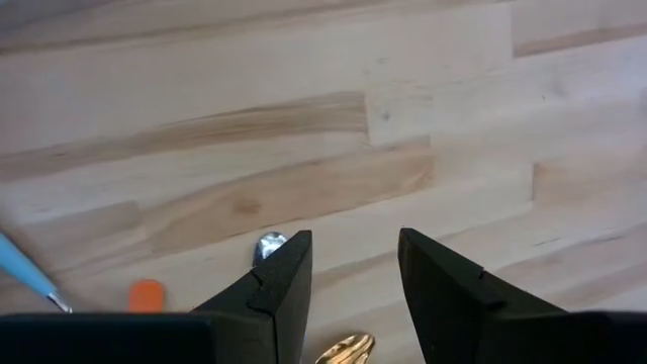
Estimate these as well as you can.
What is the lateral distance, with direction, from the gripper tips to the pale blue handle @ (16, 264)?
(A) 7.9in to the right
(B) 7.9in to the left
B
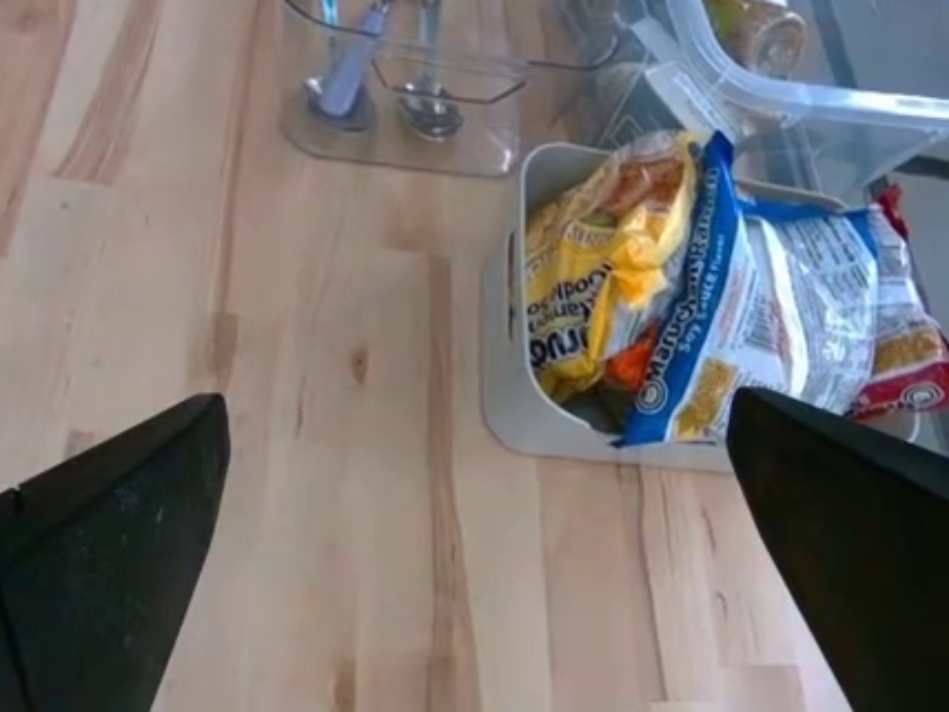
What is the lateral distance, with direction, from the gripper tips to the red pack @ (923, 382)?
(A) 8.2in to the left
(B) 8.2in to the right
B
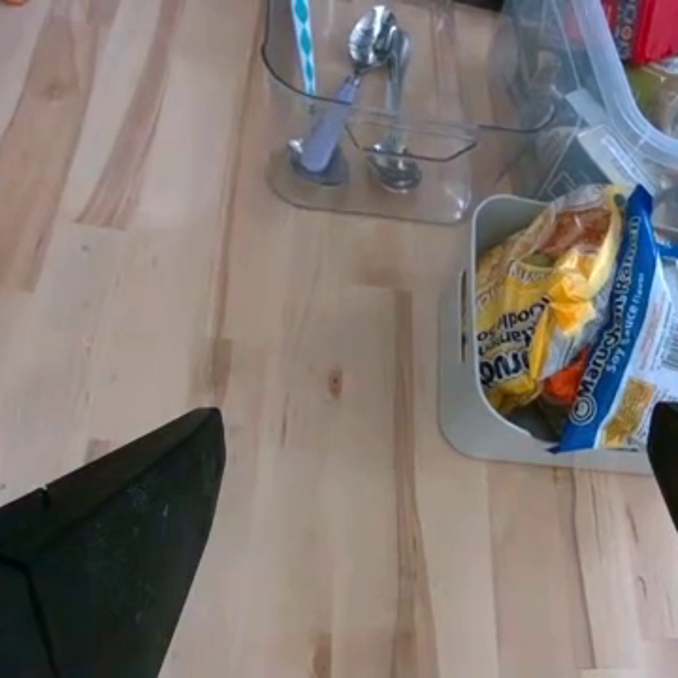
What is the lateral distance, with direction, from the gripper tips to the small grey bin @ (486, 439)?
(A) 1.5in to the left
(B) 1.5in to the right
B
